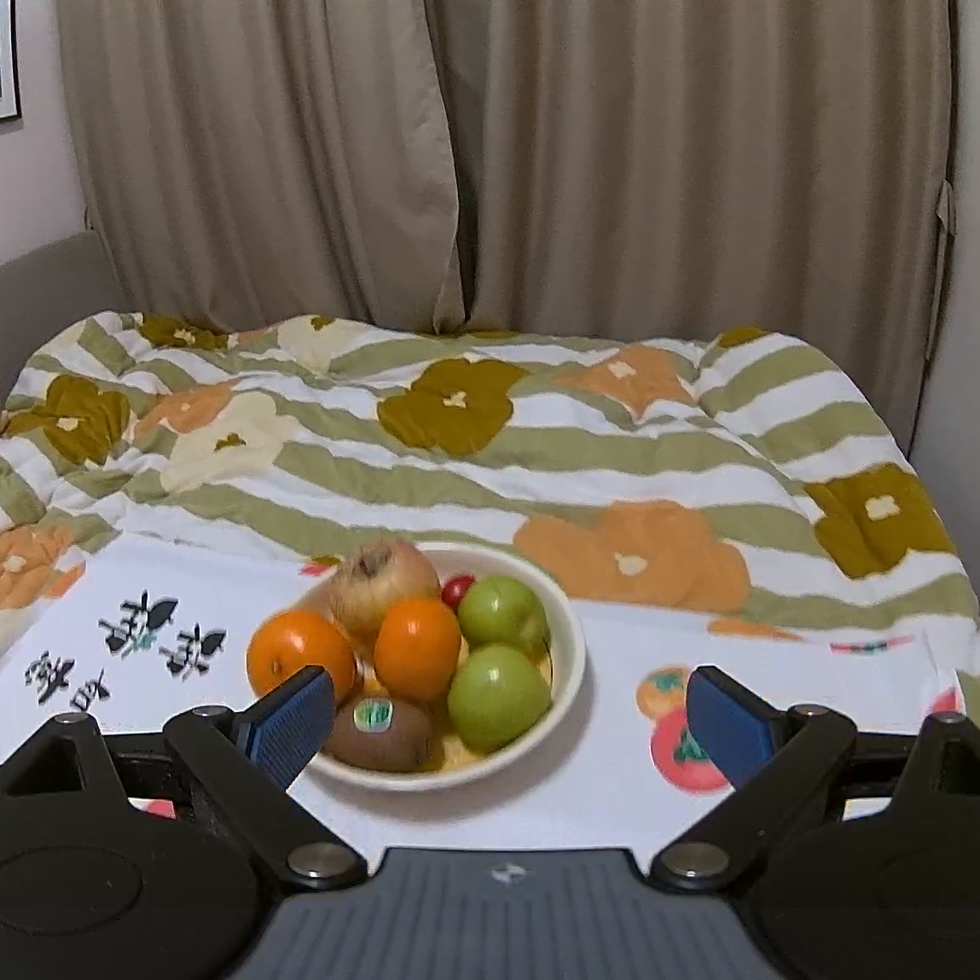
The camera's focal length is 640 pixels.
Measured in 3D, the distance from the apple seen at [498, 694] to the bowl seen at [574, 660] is 59 mm.
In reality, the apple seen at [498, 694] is 55 mm wide.
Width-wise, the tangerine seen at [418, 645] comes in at 46 mm.
